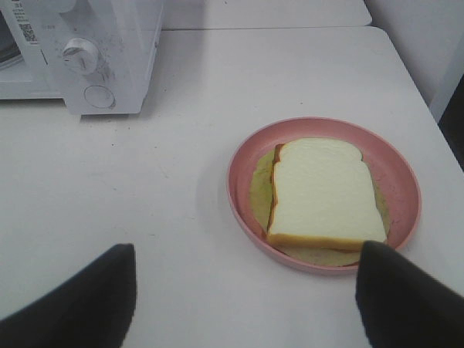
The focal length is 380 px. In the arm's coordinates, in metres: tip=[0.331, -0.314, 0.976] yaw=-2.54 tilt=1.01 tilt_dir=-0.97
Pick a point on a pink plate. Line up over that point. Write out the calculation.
Pink plate: pixel (247, 209)
Spot straight below the gripper: below the image
Offset right in the image ≈ 0.008 m
Offset up in the image ≈ 0.170 m
Image right, in the arm's axes = (cos(yaw), sin(yaw)) = (cos(-2.54), sin(-2.54)) = (-0.824, -0.566)
Image up, in the arm's axes = (-sin(yaw), cos(yaw)) = (0.566, -0.824)
Move = offset right × image right + offset up × image up = 0.008 × (-0.824, -0.566) + 0.170 × (0.566, -0.824) = (0.090, -0.145) m
Target = tip + move = (0.331, -0.314) + (0.090, -0.145) = (0.421, -0.459) m
Length of the move = √(0.090² + (-0.145)²) = 0.171 m
Lined up already (within 0.02 m)? 0.171 ≥ 0.02, so no
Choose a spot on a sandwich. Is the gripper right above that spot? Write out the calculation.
Sandwich: pixel (324, 194)
Spot straight below the gripper: below the image
Offset right in the image ≈ 0.083 m
Offset up in the image ≈ 0.164 m
Image right, in the arm's axes = (cos(yaw), sin(yaw)) = (cos(-2.54), sin(-2.54)) = (-0.824, -0.566)
Image up, in the arm's axes = (-sin(yaw), cos(yaw)) = (0.566, -0.824)
Move = offset right × image right + offset up × image up = 0.083 × (-0.824, -0.566) + 0.164 × (0.566, -0.824) = (0.024, -0.182) m
Target = tip + move = (0.331, -0.314) + (0.024, -0.182) = (0.355, -0.496) m
Length of the move = √(0.024² + (-0.182)²) = 0.184 m
Lined up (within 0.02 m)? 0.184 ≥ 0.02, so no
